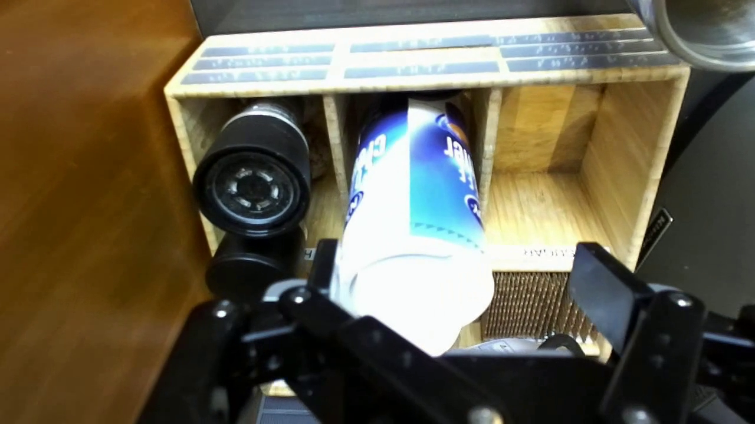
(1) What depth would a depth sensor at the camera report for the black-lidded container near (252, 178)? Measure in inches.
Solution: Looking through the camera, the black-lidded container near (252, 178) is about 8.8 inches away.
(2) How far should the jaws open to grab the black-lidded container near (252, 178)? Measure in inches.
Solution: Edge to edge, the black-lidded container near (252, 178) spans 2.2 inches.
